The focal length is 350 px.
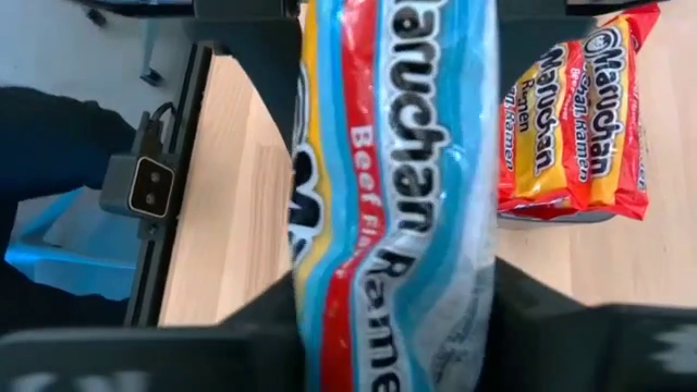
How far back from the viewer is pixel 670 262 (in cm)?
26.9

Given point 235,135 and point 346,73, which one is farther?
point 235,135

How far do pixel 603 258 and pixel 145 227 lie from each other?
37.4 centimetres

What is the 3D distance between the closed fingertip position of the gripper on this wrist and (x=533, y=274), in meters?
0.217

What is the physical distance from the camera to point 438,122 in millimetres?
57

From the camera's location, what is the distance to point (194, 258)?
0.294 metres

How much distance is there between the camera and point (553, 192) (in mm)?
197

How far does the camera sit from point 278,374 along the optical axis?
4.9cm

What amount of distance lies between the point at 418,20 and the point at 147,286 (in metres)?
0.313

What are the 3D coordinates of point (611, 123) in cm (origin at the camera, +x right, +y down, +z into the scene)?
(14.3, -4.0, 19.1)

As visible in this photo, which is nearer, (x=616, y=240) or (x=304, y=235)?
(x=304, y=235)

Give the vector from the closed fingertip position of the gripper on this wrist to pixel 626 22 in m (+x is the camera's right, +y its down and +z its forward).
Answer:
(0.152, -0.121, 0.096)

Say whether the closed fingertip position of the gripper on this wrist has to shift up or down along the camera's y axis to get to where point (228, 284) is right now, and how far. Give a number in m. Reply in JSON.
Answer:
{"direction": "down", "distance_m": 0.052}

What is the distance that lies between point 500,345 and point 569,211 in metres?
0.170

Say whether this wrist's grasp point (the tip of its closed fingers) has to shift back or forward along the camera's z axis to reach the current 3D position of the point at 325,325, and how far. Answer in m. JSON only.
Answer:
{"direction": "back", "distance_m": 0.049}

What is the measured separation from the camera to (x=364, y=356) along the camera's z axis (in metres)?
0.061

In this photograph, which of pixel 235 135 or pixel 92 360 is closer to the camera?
pixel 92 360

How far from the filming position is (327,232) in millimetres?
61

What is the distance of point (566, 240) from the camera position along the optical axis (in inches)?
10.99

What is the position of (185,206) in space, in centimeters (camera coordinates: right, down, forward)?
(-14.3, 0.8, 31.0)

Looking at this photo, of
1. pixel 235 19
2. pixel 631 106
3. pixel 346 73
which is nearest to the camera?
pixel 346 73

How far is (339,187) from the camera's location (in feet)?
0.197

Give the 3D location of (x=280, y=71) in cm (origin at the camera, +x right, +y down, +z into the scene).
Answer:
(-1.8, -3.4, 9.5)

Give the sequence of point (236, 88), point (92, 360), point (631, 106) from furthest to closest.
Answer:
point (236, 88)
point (631, 106)
point (92, 360)

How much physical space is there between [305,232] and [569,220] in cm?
22.1

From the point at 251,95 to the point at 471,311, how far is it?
1.037 feet
